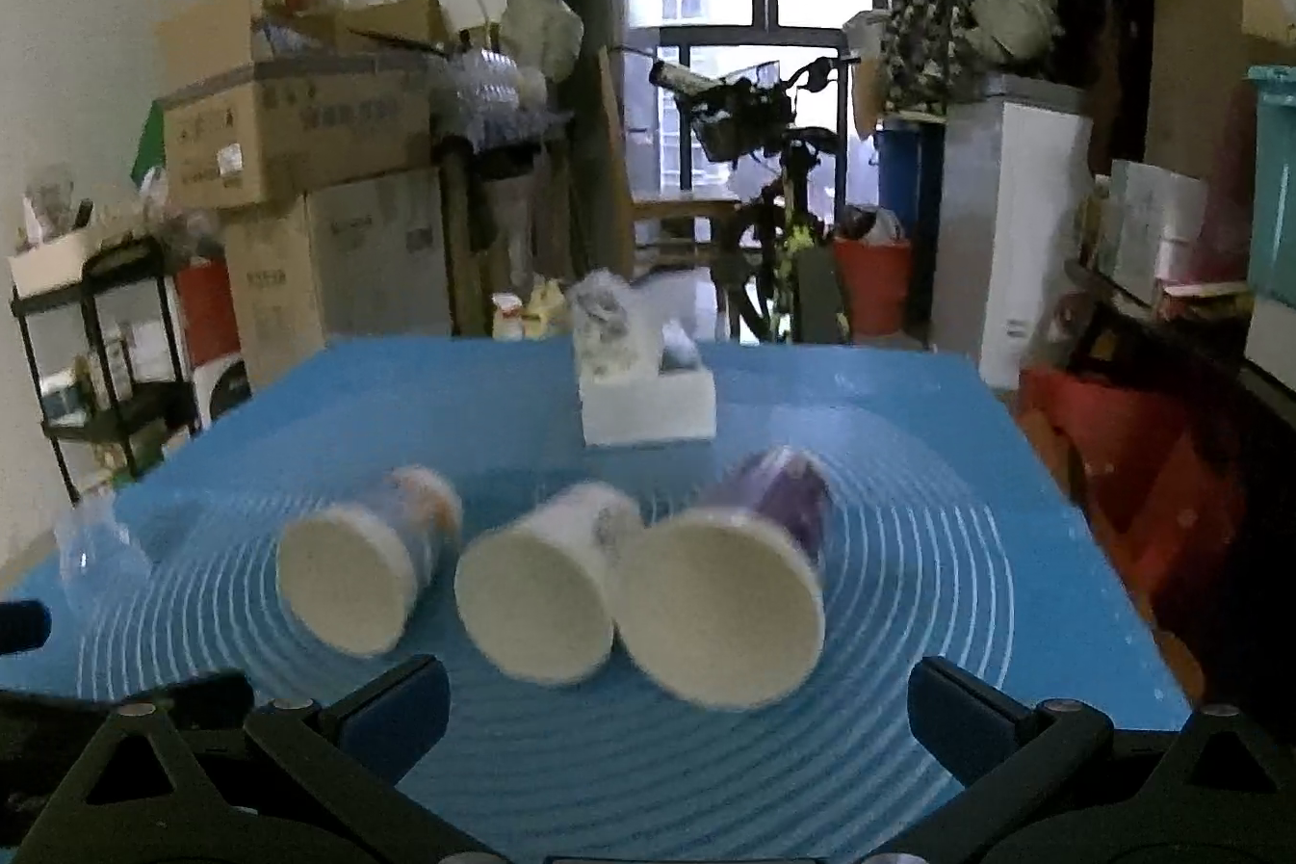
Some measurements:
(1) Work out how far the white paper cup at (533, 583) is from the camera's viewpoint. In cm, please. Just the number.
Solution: 27.9
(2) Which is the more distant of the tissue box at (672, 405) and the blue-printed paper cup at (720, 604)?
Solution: tissue box
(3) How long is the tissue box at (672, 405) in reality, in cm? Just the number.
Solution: 9.0
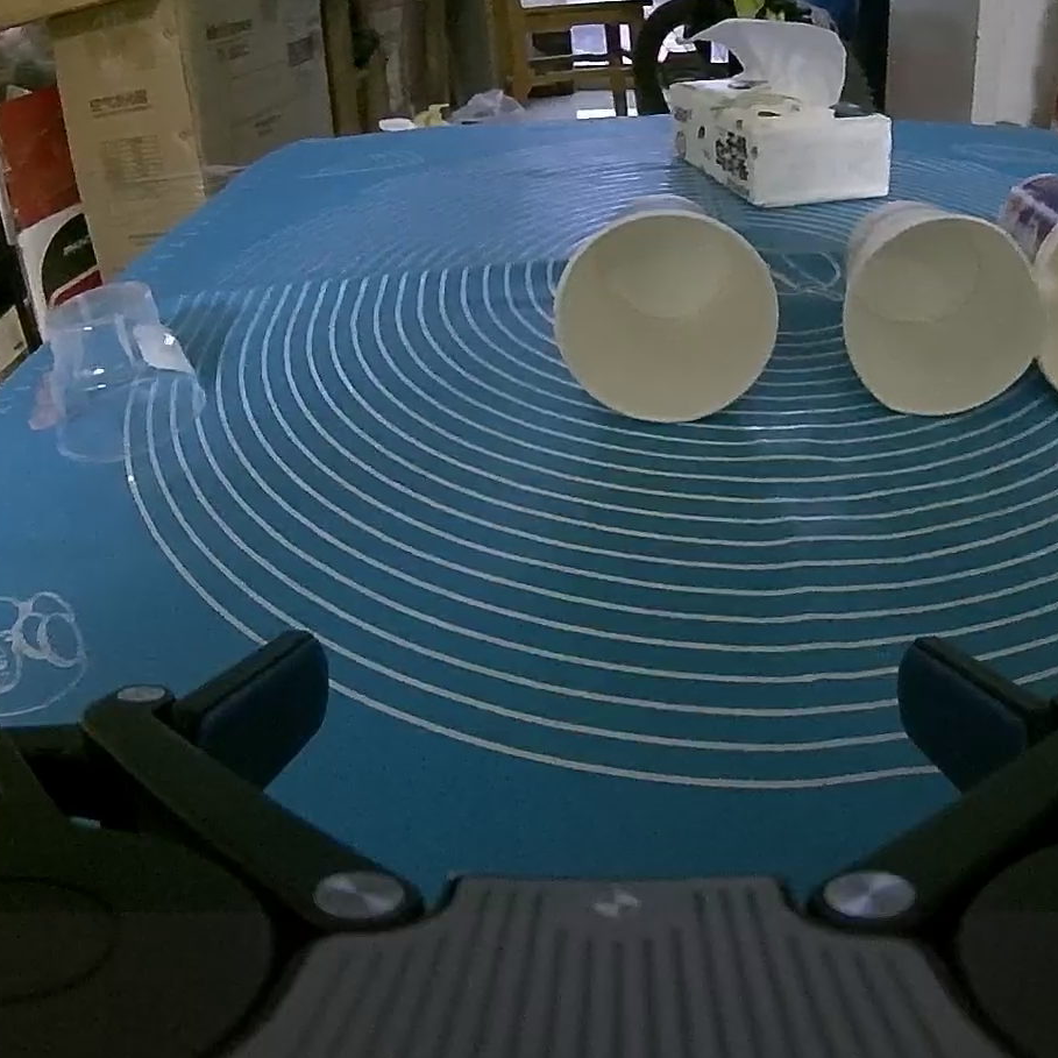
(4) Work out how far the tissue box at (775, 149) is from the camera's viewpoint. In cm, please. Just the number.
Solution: 45.2
